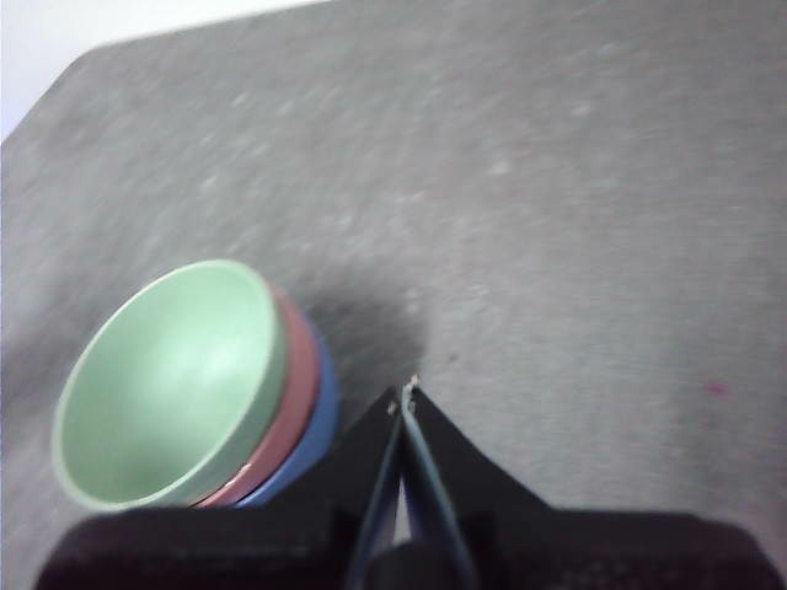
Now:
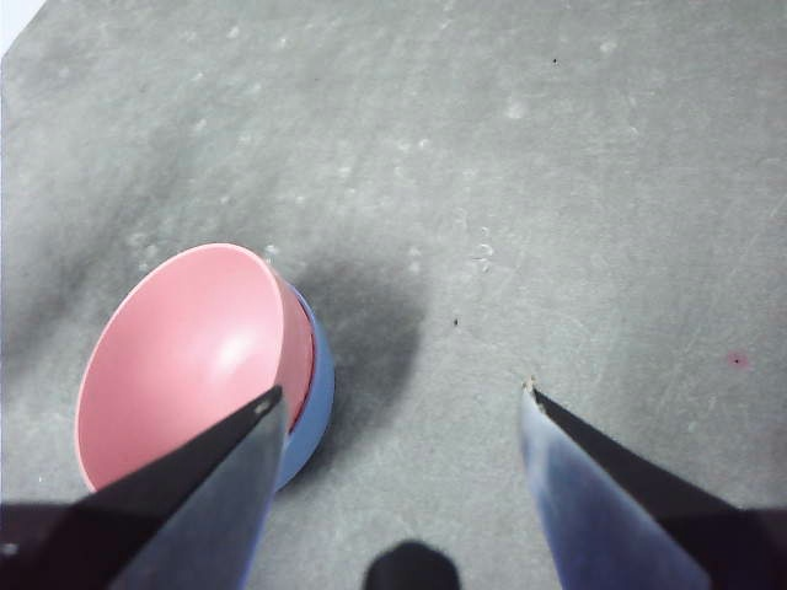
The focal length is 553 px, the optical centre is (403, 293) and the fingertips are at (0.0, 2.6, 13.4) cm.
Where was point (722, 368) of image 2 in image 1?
[703, 397]
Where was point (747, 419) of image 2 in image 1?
[728, 444]
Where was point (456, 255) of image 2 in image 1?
[452, 296]
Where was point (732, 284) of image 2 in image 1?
[708, 320]
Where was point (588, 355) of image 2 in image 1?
[578, 387]
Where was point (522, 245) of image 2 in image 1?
[512, 286]
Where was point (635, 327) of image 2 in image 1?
[619, 360]
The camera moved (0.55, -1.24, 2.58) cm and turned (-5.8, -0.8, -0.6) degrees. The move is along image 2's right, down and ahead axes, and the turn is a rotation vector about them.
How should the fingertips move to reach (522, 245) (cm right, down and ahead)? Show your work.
In image 1: (512, 286)
Lens distortion: small
Without the rotation = (512, 286) rotated by (5.8, 0.8, 0.6) degrees = (521, 231)
Shift in y = 231 − 245 = -14 px
Pixels from centre = 231 − 293 = -62 px
Depth = (focal length × move down − pixels from centre × move ahead) / shift = (553 × (-1.24) − (-62) × 2.58) / (-14) = (-685.72 − (-159.96)) / (-14) = -525.76 / (-14) = 37.6 cm
Right of the camera = (x − centre x) × depth / focal length = (522 − 403) × 37.6 / 553 = 8.1 cm
Down from the camera = (y − centre y) × depth / focal length = (245 − 293) × 37.6 / 553 = -3.3 cm
From the fingertips = (right, down, depth) − fingertips = (8.1, -3.3, 37.6) − (0.0, 2.6, 13.4) = (8.1, -5.9, 24.2) cm
Between the fingers? no
